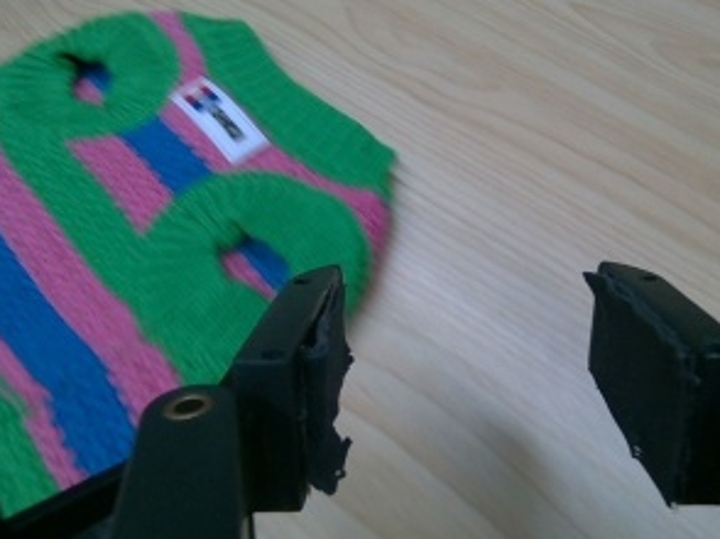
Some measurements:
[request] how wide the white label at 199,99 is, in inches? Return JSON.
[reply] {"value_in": 0.6}
